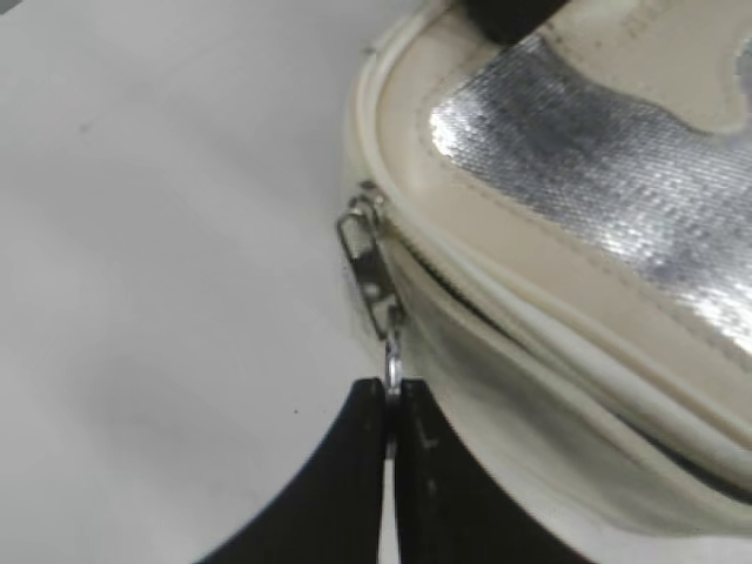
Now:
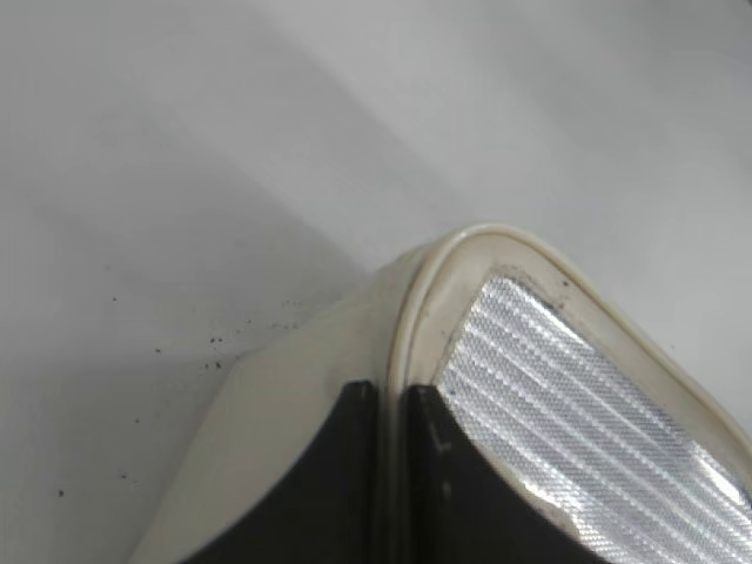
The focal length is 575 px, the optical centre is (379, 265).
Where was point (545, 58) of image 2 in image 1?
out of view
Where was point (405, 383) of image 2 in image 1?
moved
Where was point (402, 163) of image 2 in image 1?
out of view
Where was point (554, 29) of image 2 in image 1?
out of view
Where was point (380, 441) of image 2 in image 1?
on the gripper
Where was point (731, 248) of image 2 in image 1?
out of view
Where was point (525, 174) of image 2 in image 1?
out of view
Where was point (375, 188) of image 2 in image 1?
out of view
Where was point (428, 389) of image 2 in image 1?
on the gripper
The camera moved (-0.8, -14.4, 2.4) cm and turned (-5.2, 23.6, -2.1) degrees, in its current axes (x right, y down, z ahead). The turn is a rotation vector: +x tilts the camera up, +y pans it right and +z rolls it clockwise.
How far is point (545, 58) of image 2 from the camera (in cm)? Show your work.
In image 1: out of view, so can't triangulate
Depth ~ 32.7 cm
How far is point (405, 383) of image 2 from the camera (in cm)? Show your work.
In image 1: it moved, so can't triangulate
Depth ~ 11.4 cm
